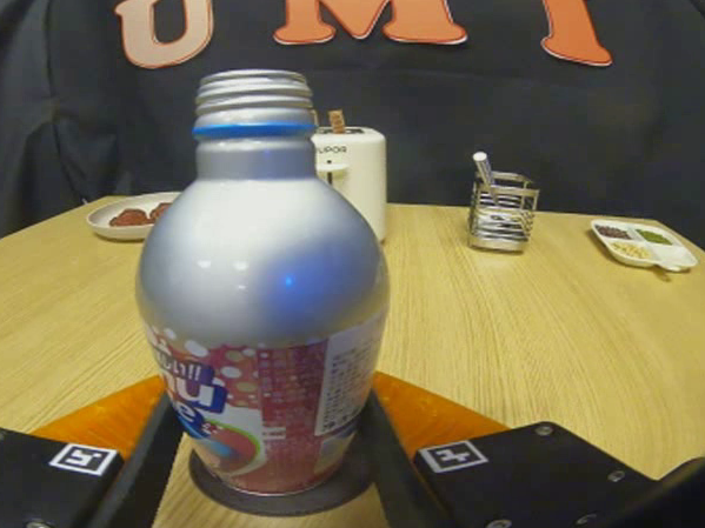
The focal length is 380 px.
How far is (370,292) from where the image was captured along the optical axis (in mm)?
93

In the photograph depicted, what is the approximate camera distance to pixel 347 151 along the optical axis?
1.552ft

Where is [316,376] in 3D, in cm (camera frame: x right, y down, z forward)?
(-0.8, 3.2, 9.1)

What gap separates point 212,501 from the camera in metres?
0.153

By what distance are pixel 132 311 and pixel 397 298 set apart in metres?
0.271

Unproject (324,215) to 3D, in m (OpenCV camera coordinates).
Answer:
(-0.006, -0.013, 0.089)

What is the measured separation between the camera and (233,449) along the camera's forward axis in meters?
0.103

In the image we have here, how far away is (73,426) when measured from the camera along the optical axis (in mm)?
79

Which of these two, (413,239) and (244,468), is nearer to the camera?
(244,468)

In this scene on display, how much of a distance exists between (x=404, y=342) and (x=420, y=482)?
24.4 cm

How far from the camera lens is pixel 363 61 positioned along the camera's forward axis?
2.214 feet

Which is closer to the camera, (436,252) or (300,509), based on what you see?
(300,509)

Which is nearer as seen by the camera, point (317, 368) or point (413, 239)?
point (317, 368)

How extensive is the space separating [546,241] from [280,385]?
57.1 centimetres

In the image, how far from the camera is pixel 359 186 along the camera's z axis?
1.636 ft

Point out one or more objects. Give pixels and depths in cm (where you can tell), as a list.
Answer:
- bottle [261, 299]: 7.8 cm
- dark round coaster [281, 499]
- orange mat [437, 416]: 11.1 cm
- wooden worktop [554, 334]: 32.3 cm

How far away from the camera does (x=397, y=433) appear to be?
0.102m

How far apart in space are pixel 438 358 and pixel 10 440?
289 millimetres
